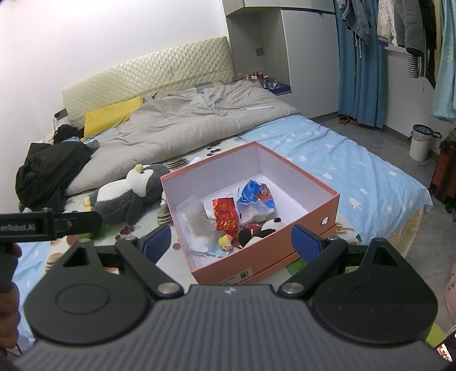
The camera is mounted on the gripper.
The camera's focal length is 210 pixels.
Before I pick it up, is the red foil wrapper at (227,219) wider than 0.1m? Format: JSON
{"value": false}

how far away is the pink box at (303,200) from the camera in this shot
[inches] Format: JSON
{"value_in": 20.1}

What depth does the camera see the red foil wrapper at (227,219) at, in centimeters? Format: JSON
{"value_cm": 48.6}

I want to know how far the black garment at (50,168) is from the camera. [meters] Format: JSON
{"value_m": 0.719}

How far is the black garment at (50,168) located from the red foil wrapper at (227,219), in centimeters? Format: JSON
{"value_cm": 88.6}

